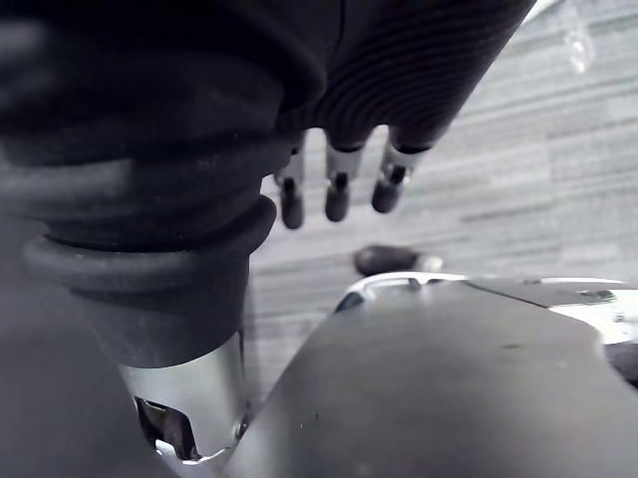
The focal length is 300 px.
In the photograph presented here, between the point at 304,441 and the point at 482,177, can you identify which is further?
the point at 482,177

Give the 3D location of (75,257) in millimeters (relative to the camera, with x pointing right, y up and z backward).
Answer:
(-47, -1, -61)

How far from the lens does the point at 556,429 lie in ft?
0.26

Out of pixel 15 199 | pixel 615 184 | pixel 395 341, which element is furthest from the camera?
pixel 615 184

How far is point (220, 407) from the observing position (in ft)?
0.29

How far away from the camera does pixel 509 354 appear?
0.369ft

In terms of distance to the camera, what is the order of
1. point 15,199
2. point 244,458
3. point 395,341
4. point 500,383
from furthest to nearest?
1. point 395,341
2. point 500,383
3. point 244,458
4. point 15,199

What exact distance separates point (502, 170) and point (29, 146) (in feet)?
1.97

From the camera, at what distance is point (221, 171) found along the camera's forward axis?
61 millimetres

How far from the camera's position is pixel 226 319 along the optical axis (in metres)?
0.08

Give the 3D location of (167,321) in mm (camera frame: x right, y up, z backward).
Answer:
(-34, -17, -72)

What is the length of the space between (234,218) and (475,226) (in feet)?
1.76

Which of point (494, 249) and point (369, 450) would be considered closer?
point (369, 450)

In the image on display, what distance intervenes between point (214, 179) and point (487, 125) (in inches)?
23.38

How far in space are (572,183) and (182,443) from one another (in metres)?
0.62

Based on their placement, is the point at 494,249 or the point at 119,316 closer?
the point at 119,316

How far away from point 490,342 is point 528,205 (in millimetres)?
481

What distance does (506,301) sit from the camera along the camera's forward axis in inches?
6.38

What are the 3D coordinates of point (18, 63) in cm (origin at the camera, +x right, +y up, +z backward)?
(-3.6, 2.3, -3.6)

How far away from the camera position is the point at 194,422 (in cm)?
8.2

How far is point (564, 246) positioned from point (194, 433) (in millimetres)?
588

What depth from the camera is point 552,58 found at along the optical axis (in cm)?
49.0

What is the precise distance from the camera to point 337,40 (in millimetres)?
65
